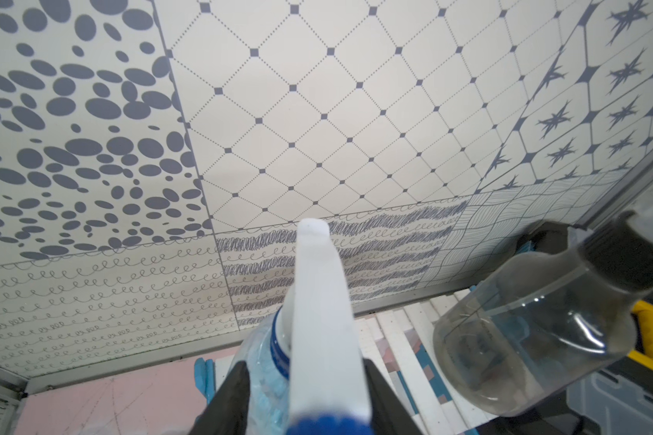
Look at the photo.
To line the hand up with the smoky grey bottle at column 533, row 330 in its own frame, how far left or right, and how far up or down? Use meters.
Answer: right: 0.138 meters, down: 0.035 meters
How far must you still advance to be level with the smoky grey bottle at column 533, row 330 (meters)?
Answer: 0.051 meters
